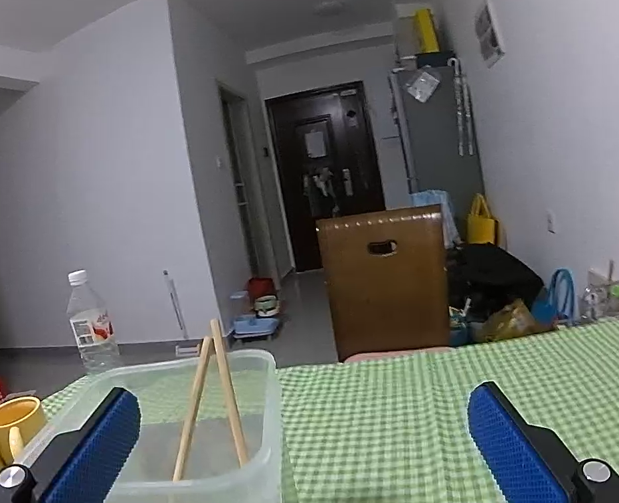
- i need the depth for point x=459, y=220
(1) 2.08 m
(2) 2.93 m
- (2)
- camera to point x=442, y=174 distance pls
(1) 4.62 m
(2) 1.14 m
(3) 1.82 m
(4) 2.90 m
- (4)
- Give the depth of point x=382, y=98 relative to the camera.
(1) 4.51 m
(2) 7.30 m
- (1)
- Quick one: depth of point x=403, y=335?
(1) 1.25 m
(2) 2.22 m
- (1)
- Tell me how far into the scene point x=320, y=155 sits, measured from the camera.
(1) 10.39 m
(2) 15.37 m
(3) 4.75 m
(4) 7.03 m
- (3)
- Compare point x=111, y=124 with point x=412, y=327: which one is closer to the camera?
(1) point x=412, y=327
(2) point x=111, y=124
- (1)
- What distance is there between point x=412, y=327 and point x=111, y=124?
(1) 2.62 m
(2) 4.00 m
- (1)
